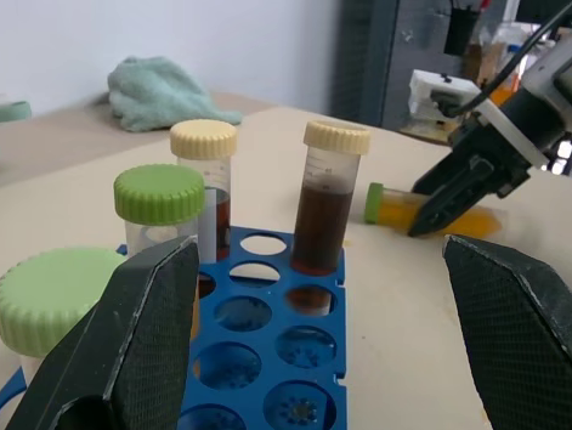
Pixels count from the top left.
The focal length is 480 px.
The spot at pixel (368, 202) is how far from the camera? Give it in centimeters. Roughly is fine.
Around 41 cm.

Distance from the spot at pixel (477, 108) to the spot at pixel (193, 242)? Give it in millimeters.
Around 328 mm.

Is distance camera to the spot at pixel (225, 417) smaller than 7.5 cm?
No.

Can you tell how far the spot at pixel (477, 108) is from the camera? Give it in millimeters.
Around 367 mm.

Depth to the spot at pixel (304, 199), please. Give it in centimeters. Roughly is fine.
Around 26 cm.

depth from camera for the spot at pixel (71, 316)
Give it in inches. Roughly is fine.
Around 4 in.

